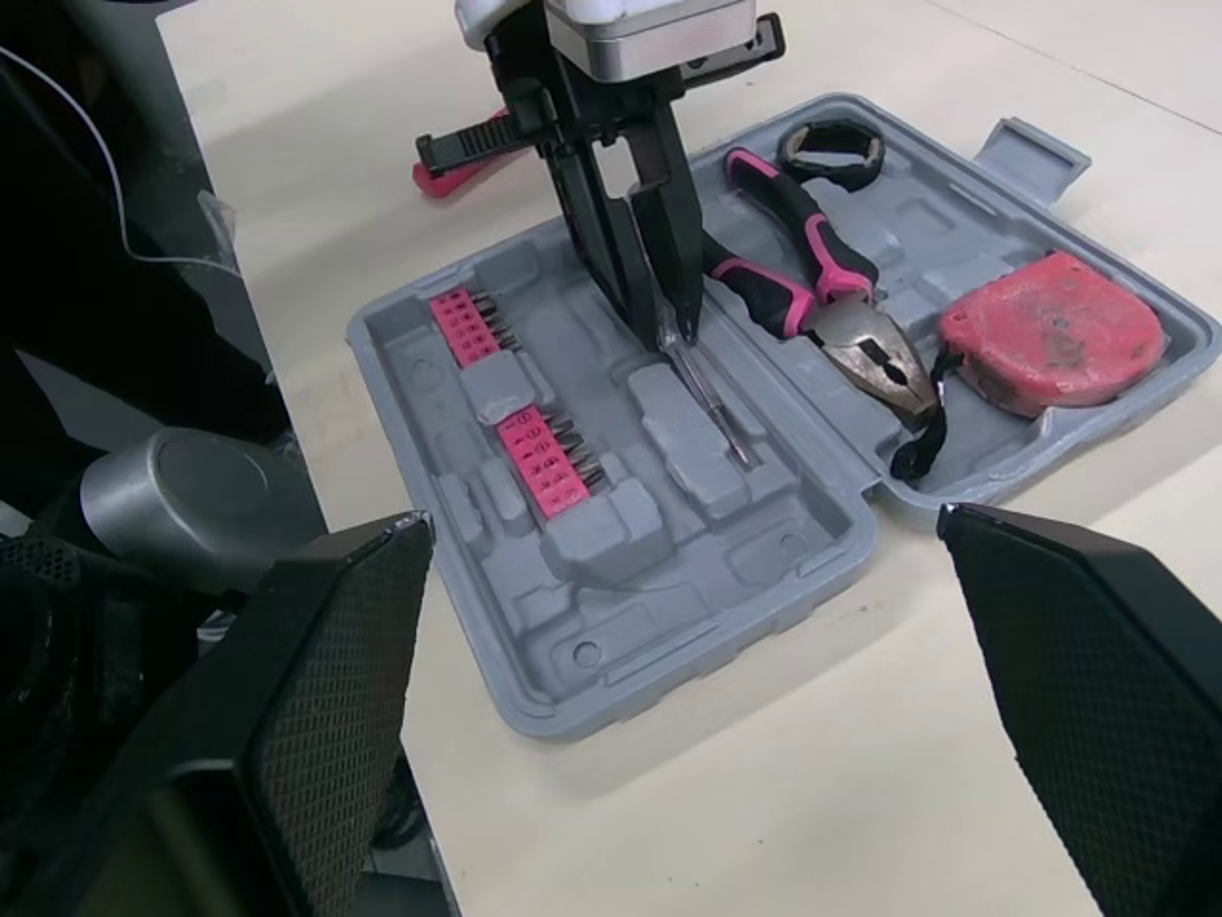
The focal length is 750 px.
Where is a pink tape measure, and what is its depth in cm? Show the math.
Position in the image: (1054, 327)
Edges: (967, 383), (1138, 297)
Span in the image = sqrt((1138 - 967)^2 + (383 - 297)^2) = 191 px
True span: about 6.0 cm
Depth = focal length * true span / span in the image = 750 * 6.0 / 191 = 23.6 cm
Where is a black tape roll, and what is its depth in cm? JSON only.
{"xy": [831, 146], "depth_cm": 33.0}
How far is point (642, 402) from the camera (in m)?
0.26
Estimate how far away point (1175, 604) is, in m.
0.07
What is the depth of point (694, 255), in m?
0.25
